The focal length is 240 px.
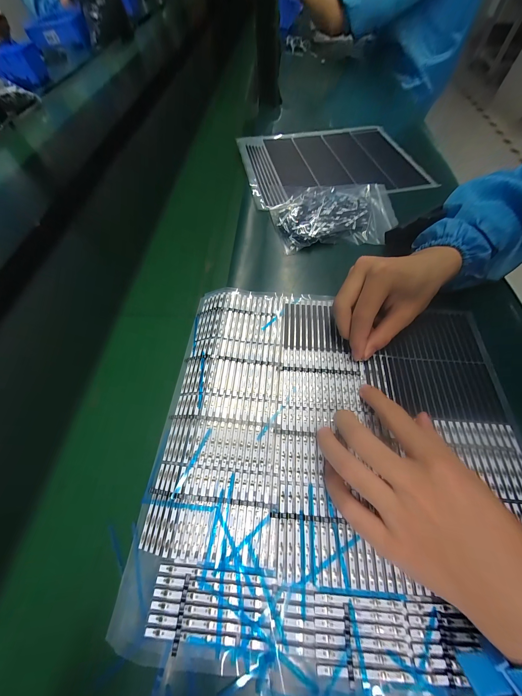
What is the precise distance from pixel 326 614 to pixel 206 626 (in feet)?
0.269

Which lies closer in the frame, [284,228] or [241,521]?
[241,521]

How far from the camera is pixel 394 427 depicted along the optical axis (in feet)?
0.616

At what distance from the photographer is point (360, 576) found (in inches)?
6.76

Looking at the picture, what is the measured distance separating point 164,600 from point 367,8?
4.347 ft

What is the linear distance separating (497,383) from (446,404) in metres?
0.063

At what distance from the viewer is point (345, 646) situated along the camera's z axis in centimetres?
15.5

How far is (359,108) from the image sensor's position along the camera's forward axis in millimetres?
844

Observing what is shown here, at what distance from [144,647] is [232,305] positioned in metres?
0.282

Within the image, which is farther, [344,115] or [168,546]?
[344,115]

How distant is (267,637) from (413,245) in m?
0.396

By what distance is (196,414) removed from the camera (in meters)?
0.223

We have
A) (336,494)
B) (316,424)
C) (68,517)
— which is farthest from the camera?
(68,517)

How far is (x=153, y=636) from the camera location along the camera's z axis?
157 mm

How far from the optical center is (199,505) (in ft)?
0.625

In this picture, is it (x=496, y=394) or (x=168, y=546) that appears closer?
(x=168, y=546)

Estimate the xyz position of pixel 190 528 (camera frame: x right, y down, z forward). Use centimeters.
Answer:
(-5.5, 14.0, 18.4)

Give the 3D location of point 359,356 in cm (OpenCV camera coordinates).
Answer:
(10.0, 0.9, 24.2)

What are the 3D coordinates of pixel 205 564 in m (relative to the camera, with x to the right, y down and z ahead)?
(-0.041, 0.160, 0.175)

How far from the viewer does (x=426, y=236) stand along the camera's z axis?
0.914 ft

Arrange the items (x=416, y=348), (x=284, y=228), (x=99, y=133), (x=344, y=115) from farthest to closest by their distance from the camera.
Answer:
(x=99, y=133) → (x=344, y=115) → (x=284, y=228) → (x=416, y=348)

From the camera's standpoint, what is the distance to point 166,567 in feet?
0.569

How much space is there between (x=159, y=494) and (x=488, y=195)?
490 mm
